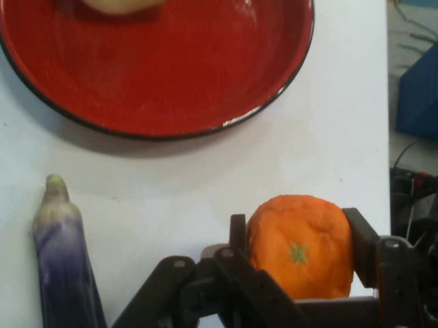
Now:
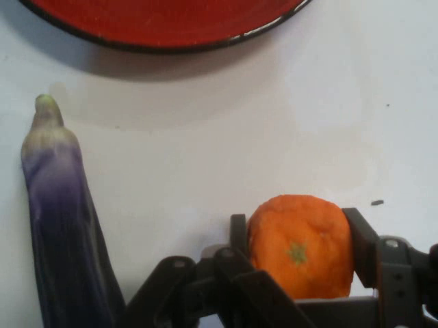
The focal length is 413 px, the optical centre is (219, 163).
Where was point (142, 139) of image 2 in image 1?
[134, 208]
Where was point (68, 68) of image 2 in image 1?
[72, 146]
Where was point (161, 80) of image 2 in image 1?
[151, 157]
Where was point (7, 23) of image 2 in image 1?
[18, 106]
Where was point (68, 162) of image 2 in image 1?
[72, 233]
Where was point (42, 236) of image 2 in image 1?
[50, 298]
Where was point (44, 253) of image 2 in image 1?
[51, 313]
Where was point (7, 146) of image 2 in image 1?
[17, 215]
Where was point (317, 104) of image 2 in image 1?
[282, 178]
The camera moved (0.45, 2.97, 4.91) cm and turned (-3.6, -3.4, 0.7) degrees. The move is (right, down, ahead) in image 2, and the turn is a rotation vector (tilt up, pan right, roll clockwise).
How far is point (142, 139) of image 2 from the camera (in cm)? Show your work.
In image 1: (134, 208)
Lens distortion: small
Corrected for the turn = (134, 208) rotated by (3.6, 3.4, -0.7) degrees = (160, 182)
Shift in y = 182 - 139 = 43 px
Pixels from centre = 182 - 163 = 19 px
Depth = (focal length × move down - pixels from centre × move ahead) / shift = (413 × 2.97 - 19 × 4.91) / 43 = (1226.61 - 93.29) / 43 = 1133.32 / 43 = 26.4 cm
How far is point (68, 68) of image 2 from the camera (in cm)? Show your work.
In image 1: (72, 146)
Lens distortion: small
Corrected for the turn = (72, 146) rotated by (3.6, 3.4, -0.7) degrees = (98, 122)
Shift in y = 122 - 68 = 54 px
Pixels from centre = 122 - 163 = -41 px
Depth = (focal length × move down - pixels from centre × move ahead) / shift = (413 × 2.97 - (-41) × 4.91) / 54 = (1226.61 - (-201.31)) / 54 = 1427.92 / 54 = 26.4 cm
